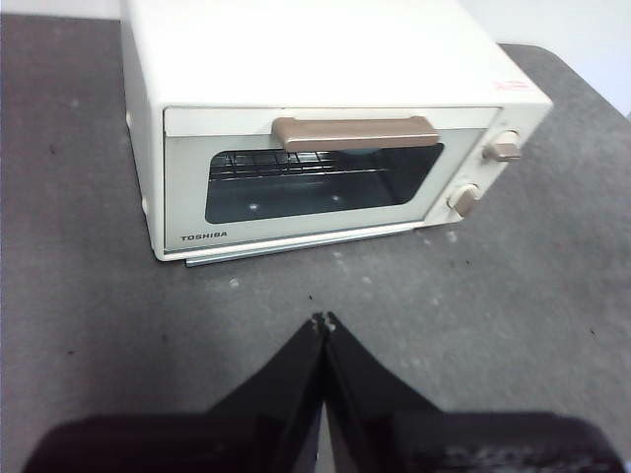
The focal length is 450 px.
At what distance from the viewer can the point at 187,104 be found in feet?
0.950

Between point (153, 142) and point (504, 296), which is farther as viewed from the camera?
point (504, 296)

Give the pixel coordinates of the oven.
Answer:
[324,70]

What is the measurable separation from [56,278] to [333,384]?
0.387m

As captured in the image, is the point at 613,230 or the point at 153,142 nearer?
the point at 153,142

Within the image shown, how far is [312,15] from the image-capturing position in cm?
40.1

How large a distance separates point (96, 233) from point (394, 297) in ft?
1.027

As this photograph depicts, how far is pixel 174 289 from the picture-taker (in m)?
0.426

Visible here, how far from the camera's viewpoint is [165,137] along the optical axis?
0.306 meters

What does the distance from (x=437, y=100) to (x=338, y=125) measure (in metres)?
0.093

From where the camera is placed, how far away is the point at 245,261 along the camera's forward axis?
18.38 inches

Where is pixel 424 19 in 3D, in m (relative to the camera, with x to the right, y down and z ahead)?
(0.103, -0.221, 0.457)

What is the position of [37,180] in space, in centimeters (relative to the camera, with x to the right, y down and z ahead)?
(-29.2, -5.8, 46.1)

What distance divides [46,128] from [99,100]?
0.077m

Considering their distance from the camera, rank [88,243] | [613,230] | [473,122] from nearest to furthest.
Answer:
[473,122] → [88,243] → [613,230]

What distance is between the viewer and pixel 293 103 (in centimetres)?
31.8

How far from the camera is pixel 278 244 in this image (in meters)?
0.455

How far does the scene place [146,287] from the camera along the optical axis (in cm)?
42.0
